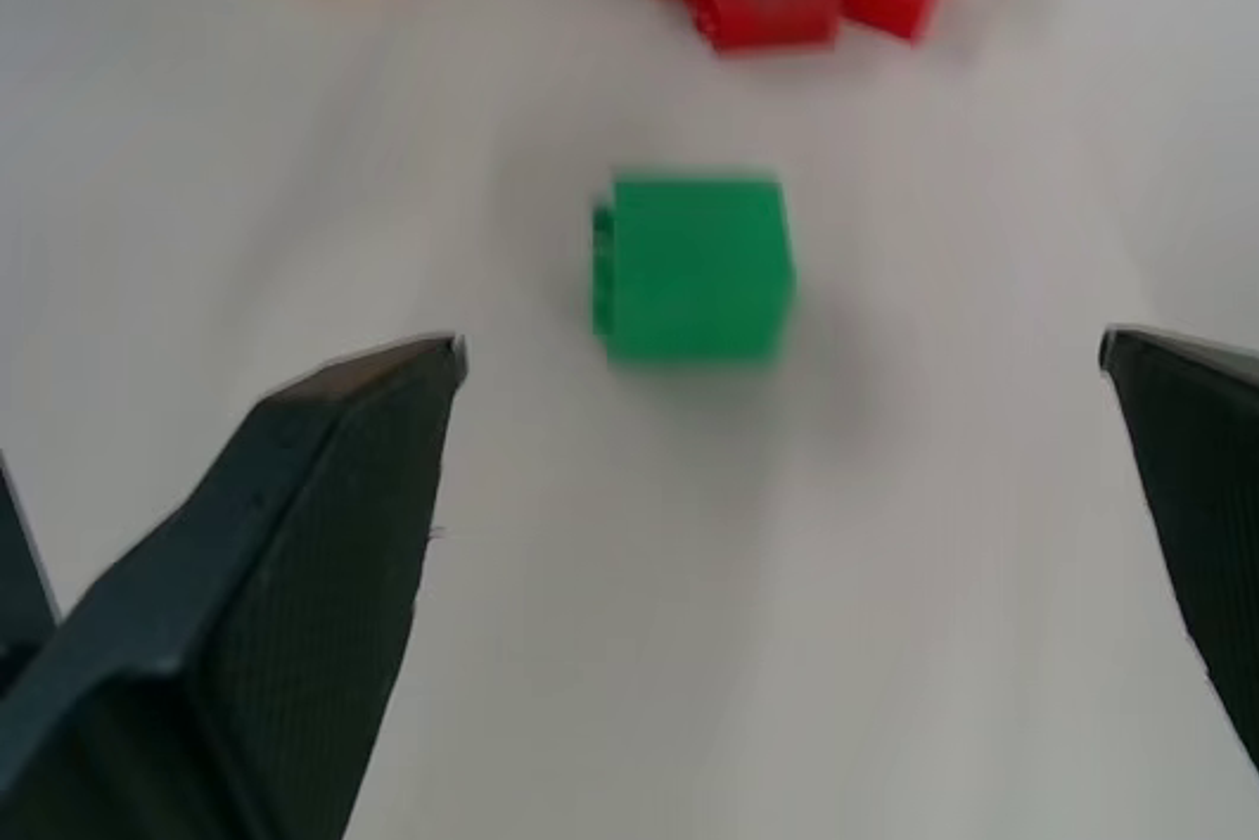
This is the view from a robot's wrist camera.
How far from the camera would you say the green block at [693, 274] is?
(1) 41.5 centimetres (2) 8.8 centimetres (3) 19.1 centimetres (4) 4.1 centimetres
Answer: 3
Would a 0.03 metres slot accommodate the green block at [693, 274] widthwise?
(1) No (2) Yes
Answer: 1
